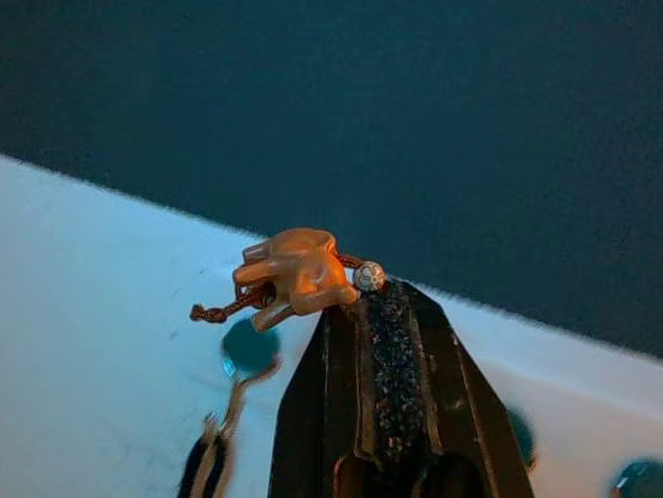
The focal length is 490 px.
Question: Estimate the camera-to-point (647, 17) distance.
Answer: Close to 15.2 cm.

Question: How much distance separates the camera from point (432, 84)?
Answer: About 16.9 cm from the camera.

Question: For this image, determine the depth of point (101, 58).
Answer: Roughly 20.6 cm from the viewpoint.

